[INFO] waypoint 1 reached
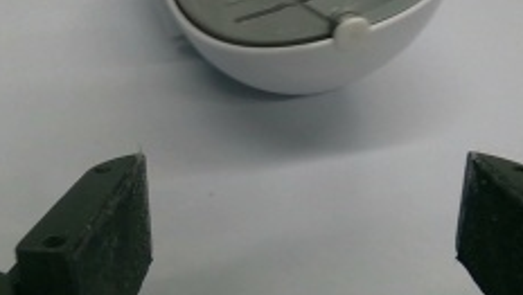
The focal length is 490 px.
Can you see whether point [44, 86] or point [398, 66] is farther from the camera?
Point [398, 66].

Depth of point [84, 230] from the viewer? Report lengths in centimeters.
Approx. 6.9 cm.

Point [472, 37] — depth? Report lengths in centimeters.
Approx. 21.1 cm.

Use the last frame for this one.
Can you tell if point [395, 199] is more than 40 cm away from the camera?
Nope.

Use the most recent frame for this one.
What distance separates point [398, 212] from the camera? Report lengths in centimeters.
Approx. 15.2 cm.

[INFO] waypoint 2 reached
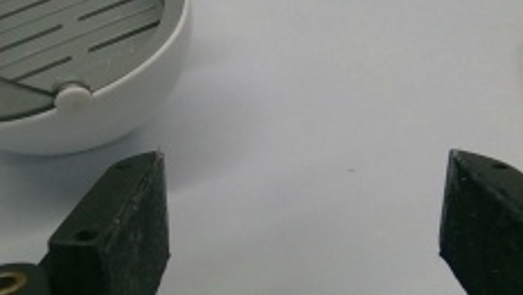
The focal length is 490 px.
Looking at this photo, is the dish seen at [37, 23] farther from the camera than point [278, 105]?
Nope.

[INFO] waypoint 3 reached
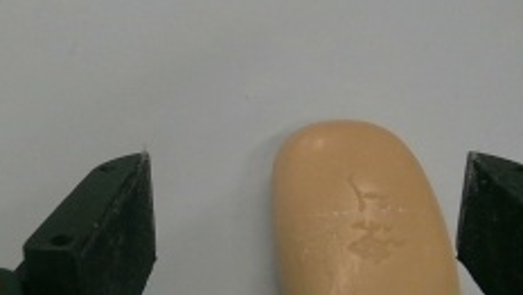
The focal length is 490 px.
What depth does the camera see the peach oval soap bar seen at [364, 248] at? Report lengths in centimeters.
Approx. 15.0 cm.

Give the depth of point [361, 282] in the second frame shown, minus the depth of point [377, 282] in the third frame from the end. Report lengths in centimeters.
2.4 cm.

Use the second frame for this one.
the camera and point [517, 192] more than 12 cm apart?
Nope.

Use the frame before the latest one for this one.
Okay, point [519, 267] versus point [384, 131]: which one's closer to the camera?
Point [519, 267].

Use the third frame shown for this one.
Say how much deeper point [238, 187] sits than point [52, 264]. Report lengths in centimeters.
Approx. 11.9 cm.

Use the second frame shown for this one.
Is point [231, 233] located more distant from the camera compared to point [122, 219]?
Yep.

